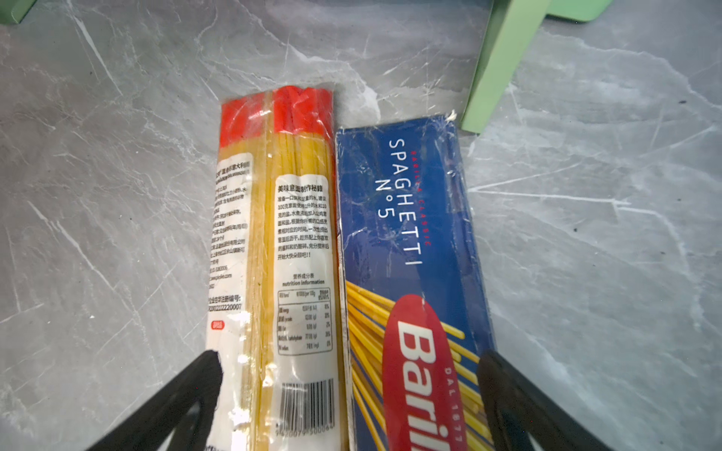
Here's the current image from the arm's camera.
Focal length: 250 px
<question>whats the distance to the Barilla box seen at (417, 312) from the gripper fingers</question>
<answer>1.5 inches</answer>
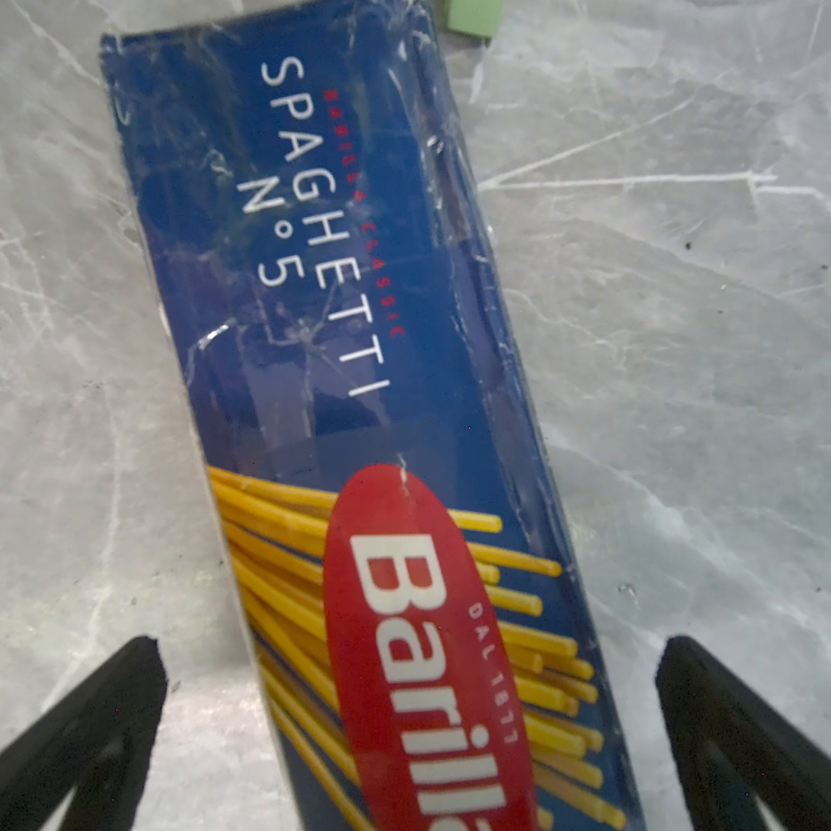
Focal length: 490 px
<question>whats the distance to the Barilla spaghetti pack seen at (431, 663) from the gripper fingers</question>
<answer>0.2 inches</answer>
